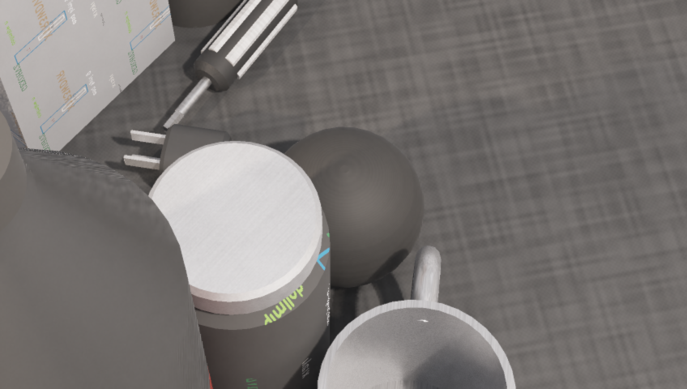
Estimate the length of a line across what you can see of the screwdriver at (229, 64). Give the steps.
Real size ≈ 2.2 cm
Endpoints: (206, 44), (242, 75)
Size in the image = √((242 − 206)² + (75 − 44)²) = 48 px
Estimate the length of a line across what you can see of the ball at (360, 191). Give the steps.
Real size ≈ 6.3 cm
Endpoints: (338, 127), (388, 273)
Size in the image = √((388 − 338)² + (273 − 127)²) = 154 px
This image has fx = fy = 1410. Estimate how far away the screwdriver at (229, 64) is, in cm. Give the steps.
Distance from the camera = focal length × real size ÷ size in the image = 1410 × 2.2 ÷ 48 = 64.6 cm
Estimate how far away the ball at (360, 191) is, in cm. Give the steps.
Distance from the camera = focal length × real size ÷ size in the image = 1410 × 6.3 ÷ 154 = 57.7 cm
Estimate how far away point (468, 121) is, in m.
0.653
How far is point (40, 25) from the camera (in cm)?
56.8
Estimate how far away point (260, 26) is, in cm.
65.3
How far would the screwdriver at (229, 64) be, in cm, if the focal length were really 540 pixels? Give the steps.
Distance from the camera = focal length × real size ÷ size in the image = 540 × 2.2 ÷ 48 = 24.8 cm
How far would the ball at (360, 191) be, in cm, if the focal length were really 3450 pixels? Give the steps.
Distance from the camera = focal length × real size ÷ size in the image = 3450 × 6.3 ÷ 154 = 141.1 cm
